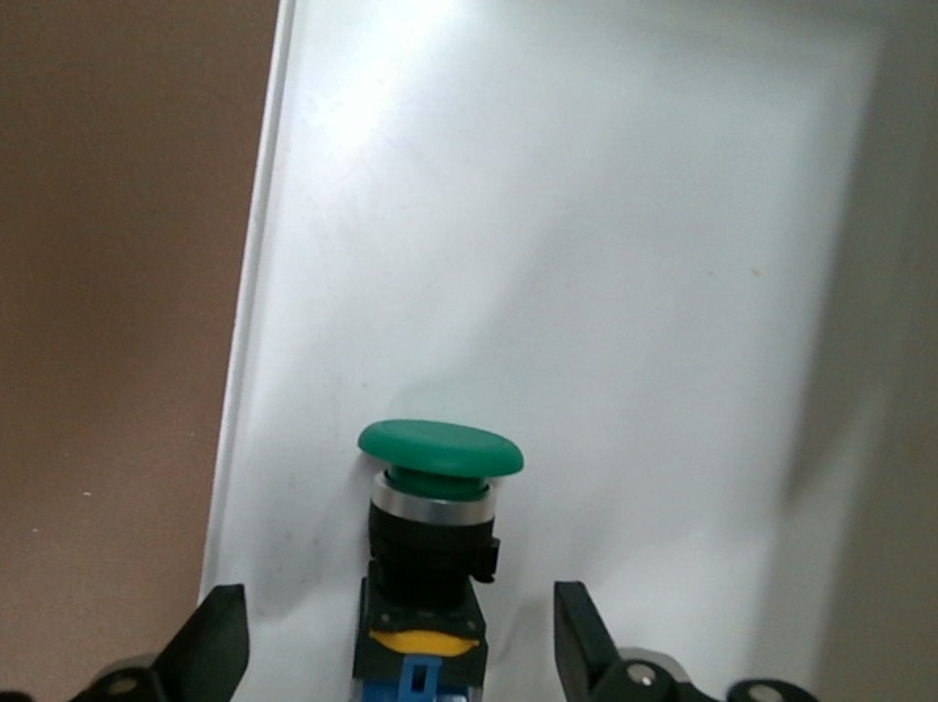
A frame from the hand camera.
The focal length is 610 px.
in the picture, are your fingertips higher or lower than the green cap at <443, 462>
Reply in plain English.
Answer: The fingertips are lower in the picture.
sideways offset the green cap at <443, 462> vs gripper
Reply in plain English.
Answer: In the left-right direction, the green cap at <443, 462> is displaced from the claw by 0.5 inches right.
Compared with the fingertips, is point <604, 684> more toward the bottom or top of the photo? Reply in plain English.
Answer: Point <604, 684> is nearer the bottom of the photo than the fingertips.
